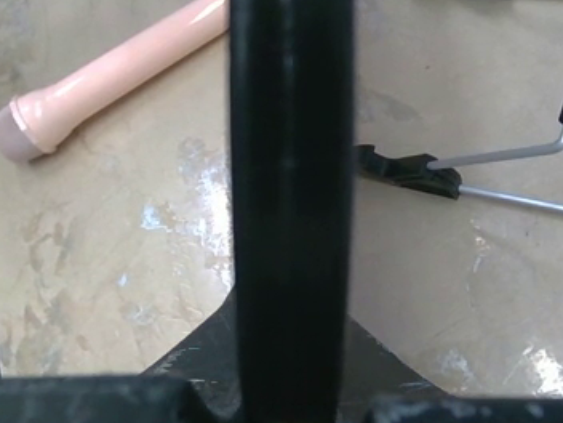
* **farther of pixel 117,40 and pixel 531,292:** Pixel 117,40
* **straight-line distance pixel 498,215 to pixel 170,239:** 21.6 centimeters
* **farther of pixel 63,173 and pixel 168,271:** Pixel 63,173
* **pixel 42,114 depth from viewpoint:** 46.9 centimeters
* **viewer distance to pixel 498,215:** 36.4 centimeters
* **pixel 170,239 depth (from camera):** 43.6 centimeters
